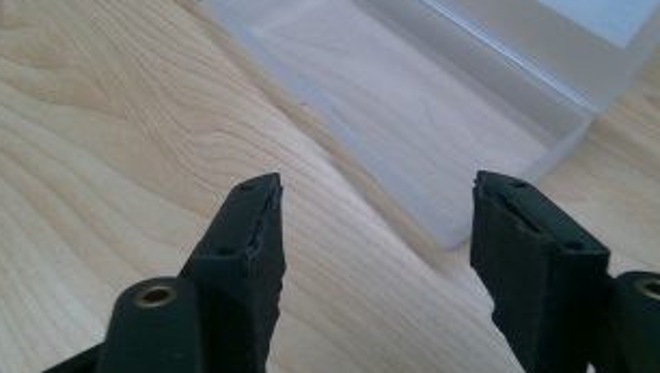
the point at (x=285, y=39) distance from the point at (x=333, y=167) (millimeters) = 83
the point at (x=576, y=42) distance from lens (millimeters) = 211
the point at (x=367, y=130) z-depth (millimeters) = 199
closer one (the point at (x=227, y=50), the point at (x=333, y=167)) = point at (x=333, y=167)
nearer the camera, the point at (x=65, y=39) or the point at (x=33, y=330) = point at (x=33, y=330)
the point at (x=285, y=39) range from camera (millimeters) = 235
